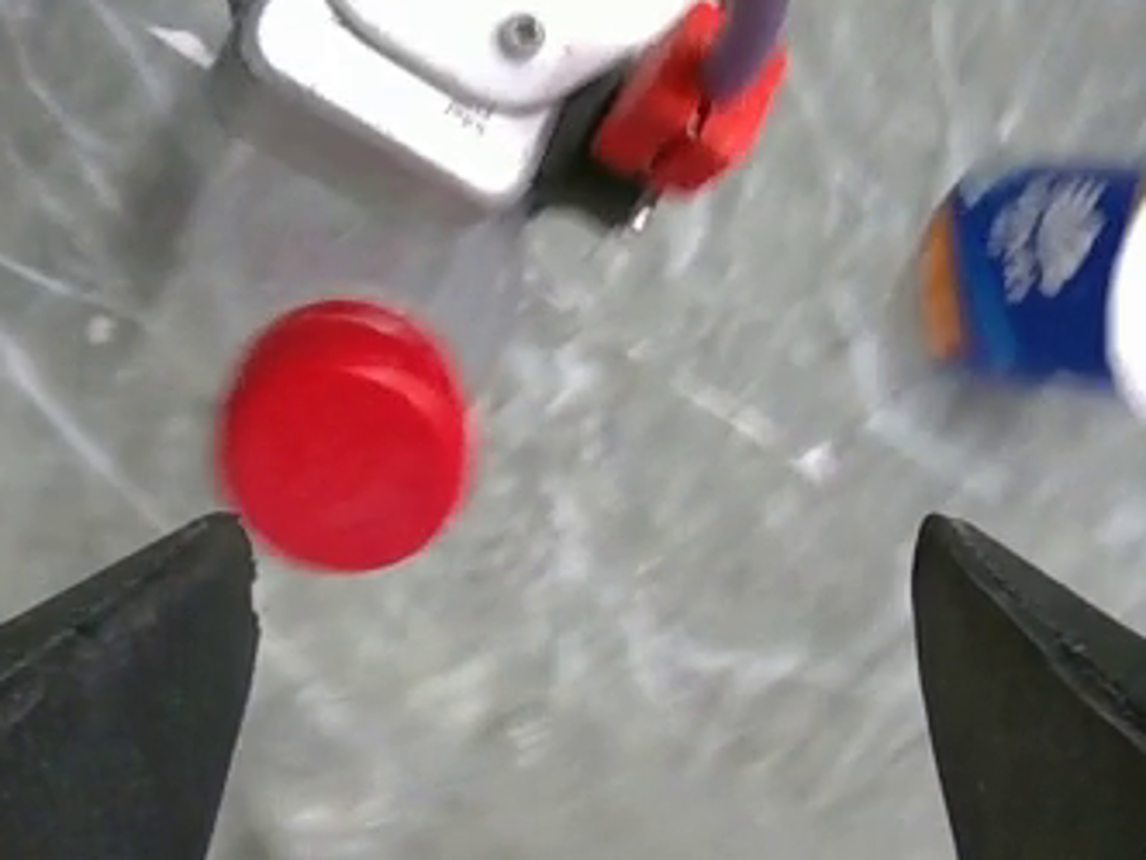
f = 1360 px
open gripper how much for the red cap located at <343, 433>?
Somewhere near 0.031 m.

